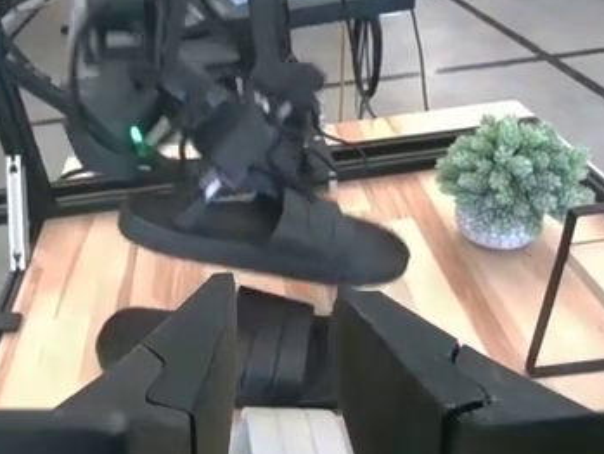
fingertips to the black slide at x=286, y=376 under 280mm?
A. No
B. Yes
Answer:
A
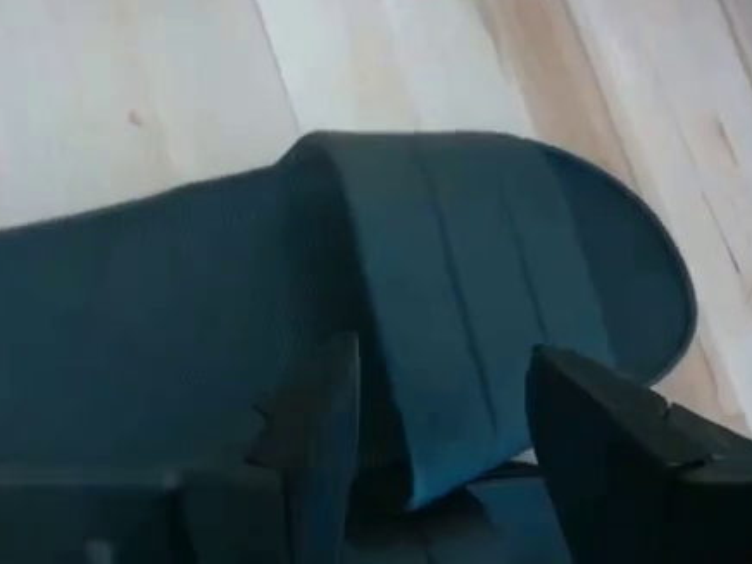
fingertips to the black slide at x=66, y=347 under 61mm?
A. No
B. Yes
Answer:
A
